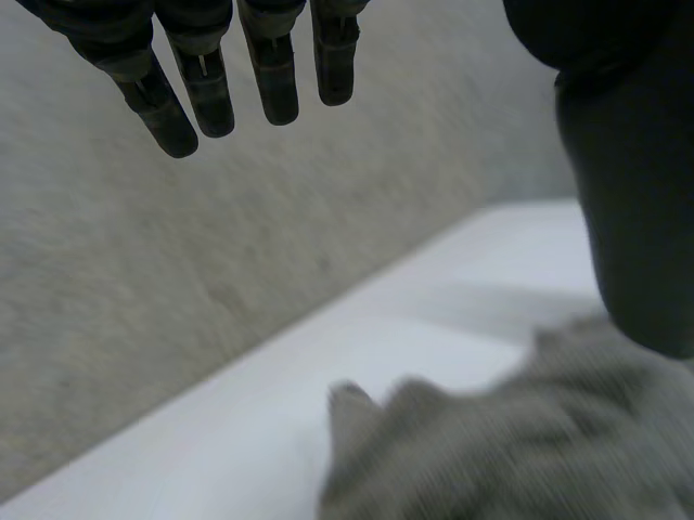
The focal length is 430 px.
- What's the front-to-back distance from point 54,301 to point 211,317, relative to the camera? (Unit: m) Just the number.
= 0.106
- Am I right that point 181,356 is closer to the camera than point 15,346, or not? Reply YES or NO.
= NO
- I want to know how far point 79,222 is from the camera. (Unit: m) Just the number.
= 0.558
